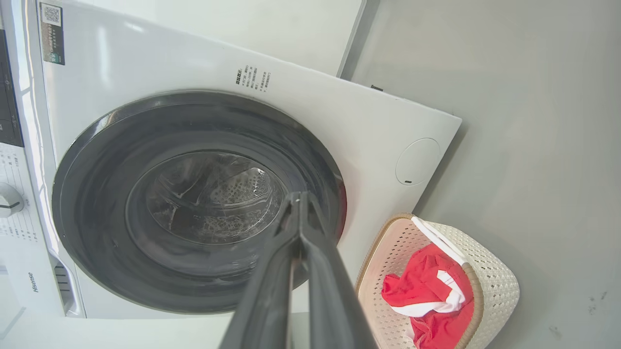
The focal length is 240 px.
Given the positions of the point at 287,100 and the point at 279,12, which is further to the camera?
the point at 279,12

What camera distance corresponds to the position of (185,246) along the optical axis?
518 mm

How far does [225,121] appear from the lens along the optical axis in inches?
14.71

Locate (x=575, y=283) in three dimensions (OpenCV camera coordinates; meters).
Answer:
(0.370, 0.126, 0.316)

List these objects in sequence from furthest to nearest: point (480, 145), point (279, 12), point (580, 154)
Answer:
point (279, 12) → point (480, 145) → point (580, 154)

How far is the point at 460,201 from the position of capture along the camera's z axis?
19.85 inches

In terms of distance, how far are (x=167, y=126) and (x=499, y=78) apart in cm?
60.5

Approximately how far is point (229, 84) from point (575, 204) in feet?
1.776

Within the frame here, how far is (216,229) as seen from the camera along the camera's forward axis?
53.1 cm

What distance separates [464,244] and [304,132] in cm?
32.6

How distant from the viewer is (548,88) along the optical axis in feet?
1.233

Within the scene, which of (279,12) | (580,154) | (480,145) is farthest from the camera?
(279,12)

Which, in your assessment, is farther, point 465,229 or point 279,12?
point 279,12

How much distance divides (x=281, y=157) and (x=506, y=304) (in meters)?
0.428

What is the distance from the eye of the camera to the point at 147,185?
0.415m

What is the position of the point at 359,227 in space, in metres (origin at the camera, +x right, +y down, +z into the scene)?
(0.116, 0.080, 0.565)

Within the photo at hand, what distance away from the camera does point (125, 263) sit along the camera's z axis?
1.459ft

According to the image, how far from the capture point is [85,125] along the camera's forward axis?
1.139 feet

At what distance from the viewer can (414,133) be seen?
0.486 m

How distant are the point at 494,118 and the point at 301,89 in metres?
0.380

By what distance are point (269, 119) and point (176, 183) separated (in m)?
0.219

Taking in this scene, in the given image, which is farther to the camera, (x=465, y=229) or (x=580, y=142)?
(x=465, y=229)

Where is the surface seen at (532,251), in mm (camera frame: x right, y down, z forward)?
(355, 93, 371)
